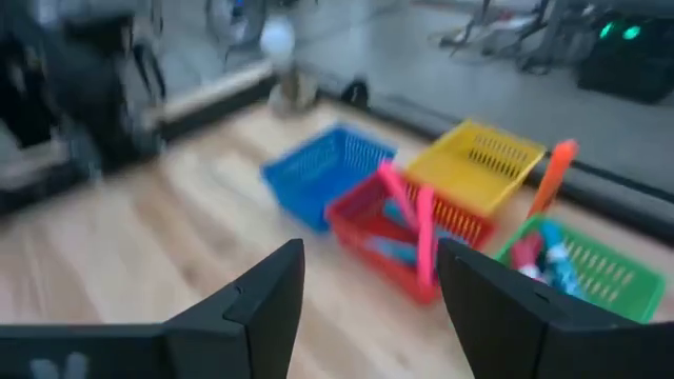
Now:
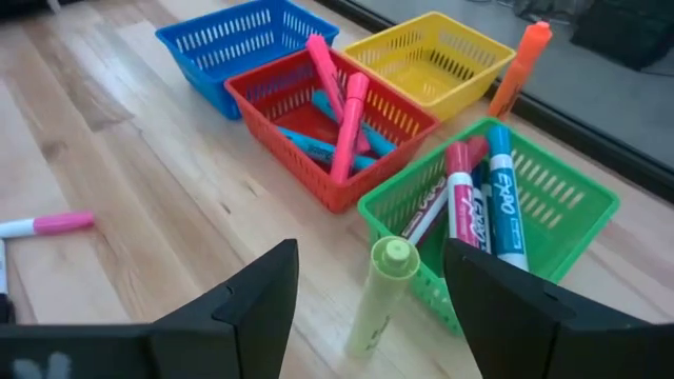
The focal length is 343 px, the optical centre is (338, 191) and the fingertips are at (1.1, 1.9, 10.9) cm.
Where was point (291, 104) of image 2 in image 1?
[368, 217]
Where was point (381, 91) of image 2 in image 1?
[445, 202]
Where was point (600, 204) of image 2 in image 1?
[650, 282]
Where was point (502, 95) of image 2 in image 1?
[545, 191]
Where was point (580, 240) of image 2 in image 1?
[642, 315]
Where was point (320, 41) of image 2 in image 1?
[389, 167]
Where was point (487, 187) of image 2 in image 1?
[549, 272]
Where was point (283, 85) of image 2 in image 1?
[363, 203]
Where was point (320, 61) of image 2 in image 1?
[392, 183]
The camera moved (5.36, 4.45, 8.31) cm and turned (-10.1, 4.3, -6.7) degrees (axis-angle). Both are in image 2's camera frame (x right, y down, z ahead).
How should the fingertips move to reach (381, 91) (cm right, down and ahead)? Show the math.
Match in image 1: (445, 202)
Lens distortion: small
With the camera's turn undone = (445, 202) rotated by (10.1, -4.3, 6.7) degrees = (420, 153)
Shift in y = 153 − 91 = 62 px
Pixels from centre = 153 − 191 = -38 px
Depth = (focal length × move down − pixels from centre × move ahead) ÷ shift = (343 × 4.45 − (-38) × 8.31) ÷ 62 = (1526.35 − (-315.78)) ÷ 62 = 1842.13 ÷ 62 = 29.7 cm
Right of the camera = (x − centre x) × depth ÷ focal length = (381 − 338) × 29.7 ÷ 343 = 3.7 cm
Down from the camera = (y − centre y) × depth ÷ focal length = (91 − 191) × 29.7 ÷ 343 = -8.7 cm
Offset = (right, down, depth) − fingertips = (3.7, -8.7, 29.7) − (1.1, 1.9, 10.9) = (2.6, -10.6, 18.8) cm
Between the fingers? no
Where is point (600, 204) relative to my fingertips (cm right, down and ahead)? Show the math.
Match in image 1: (650, 282)
Lens distortion: small
With the camera's turn undone = (650, 282) rotated by (10.1, -4.3, 6.7) degrees = (588, 247)
Shift in y = 247 − 204 = 43 px
Pixels from centre = 247 − 191 = 56 px
Depth = (focal length × move down − pixels from centre × move ahead) ÷ shift = (343 × 4.45 − 56 × 8.31) ÷ 43 = (1526.35 − 465.36) ÷ 43 = 1060.99 ÷ 43 = 24.7 cm
Right of the camera ≈ 19.2 cm
Down from the camera ≈ 1.0 cm
Offset = (right, down, depth) − fingertips = (19.2, 1.0, 24.7) − (1.1, 1.9, 10.9) = (18.1, -0.9, 13.8) cm
Between the fingers? no
